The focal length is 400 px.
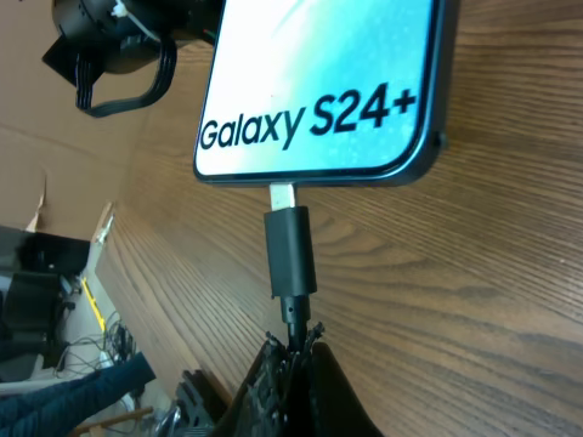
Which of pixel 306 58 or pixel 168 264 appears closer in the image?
pixel 306 58

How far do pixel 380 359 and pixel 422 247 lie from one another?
0.083 m

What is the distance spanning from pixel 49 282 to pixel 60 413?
2.106 m

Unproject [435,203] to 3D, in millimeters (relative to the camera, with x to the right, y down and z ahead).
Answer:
(98, -10, 264)

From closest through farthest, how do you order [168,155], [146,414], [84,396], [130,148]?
[168,155], [130,148], [84,396], [146,414]

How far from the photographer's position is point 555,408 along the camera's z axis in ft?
0.631

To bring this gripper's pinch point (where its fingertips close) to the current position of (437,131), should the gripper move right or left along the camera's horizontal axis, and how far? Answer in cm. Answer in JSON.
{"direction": "right", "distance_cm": 2.3}

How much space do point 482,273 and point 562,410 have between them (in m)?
0.078

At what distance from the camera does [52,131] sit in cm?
61.8

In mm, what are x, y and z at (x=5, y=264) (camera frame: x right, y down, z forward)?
(-2287, 365, 3218)

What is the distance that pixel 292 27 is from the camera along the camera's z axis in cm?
9.7

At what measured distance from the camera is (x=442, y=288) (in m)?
0.248

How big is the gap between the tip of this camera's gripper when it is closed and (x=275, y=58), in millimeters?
75

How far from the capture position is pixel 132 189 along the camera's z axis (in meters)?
0.676

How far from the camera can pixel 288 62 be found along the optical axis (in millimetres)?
95

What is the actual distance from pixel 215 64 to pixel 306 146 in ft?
0.173

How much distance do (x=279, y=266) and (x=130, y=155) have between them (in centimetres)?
68.4

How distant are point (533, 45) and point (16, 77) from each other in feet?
2.104

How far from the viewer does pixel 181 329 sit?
1.525 ft

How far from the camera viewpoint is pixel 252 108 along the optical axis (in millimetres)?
102

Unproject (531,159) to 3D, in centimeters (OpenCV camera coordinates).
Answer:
(14.1, -3.5, 22.5)

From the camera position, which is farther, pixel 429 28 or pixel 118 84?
pixel 118 84

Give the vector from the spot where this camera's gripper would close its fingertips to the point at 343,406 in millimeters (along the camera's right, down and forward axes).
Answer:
(5, -5, -33)

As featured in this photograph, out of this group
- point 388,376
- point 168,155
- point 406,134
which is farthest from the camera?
point 168,155

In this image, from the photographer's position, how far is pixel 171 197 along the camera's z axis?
56.0 cm

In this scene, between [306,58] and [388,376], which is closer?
[306,58]

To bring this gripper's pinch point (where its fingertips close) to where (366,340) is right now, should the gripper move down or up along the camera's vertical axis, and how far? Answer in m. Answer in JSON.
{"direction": "down", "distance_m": 0.053}
